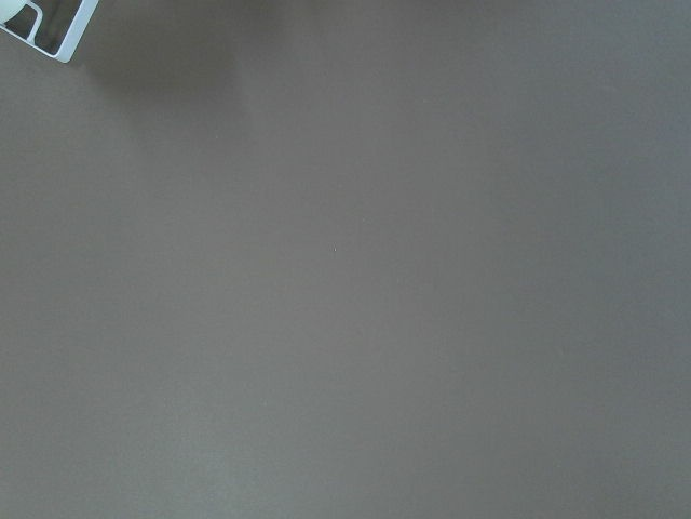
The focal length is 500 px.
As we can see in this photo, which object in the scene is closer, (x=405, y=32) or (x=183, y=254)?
(x=405, y=32)

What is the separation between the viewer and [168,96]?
373 millimetres

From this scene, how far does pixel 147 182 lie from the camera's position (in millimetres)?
382

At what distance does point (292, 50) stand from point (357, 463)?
313mm

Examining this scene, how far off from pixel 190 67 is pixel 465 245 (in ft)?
0.79

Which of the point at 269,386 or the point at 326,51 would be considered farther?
the point at 269,386

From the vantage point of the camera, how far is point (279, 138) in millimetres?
369

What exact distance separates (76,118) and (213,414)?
251 millimetres

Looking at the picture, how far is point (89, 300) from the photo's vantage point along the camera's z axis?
39.5 centimetres

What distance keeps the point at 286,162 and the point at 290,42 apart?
0.09 metres

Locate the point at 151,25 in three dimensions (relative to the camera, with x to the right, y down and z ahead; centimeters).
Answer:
(-14.3, -17.5, 36.9)

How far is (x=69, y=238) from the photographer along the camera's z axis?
1.285 ft

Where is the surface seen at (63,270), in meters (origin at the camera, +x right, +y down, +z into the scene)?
(-0.223, 0.007, 0.395)

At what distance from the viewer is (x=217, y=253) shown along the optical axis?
38.2 cm

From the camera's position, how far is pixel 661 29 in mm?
338

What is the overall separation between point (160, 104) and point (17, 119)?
0.12 meters

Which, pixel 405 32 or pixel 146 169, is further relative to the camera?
pixel 146 169

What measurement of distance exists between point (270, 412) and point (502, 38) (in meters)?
0.32

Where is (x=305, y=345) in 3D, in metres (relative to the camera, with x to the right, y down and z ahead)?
(-0.031, 0.063, 0.383)

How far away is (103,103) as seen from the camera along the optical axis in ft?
1.24

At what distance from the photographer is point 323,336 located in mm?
381
